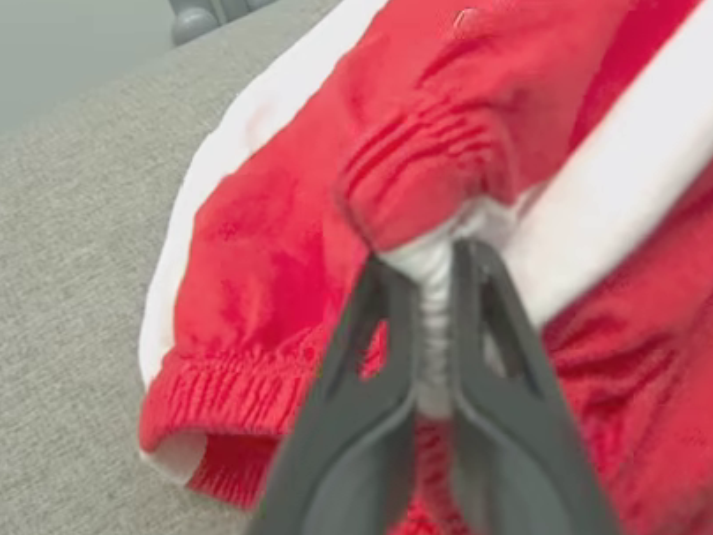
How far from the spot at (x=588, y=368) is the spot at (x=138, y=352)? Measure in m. 0.167 meters
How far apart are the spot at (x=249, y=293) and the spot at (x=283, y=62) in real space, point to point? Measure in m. 0.155 meters
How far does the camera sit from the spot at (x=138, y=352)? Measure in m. 0.261 meters
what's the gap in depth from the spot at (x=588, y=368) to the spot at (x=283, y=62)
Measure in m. 0.217 meters
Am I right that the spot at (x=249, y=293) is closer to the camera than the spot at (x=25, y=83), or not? Yep
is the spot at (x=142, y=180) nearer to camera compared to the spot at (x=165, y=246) Nope
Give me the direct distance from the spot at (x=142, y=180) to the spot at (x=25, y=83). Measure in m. 0.414 meters
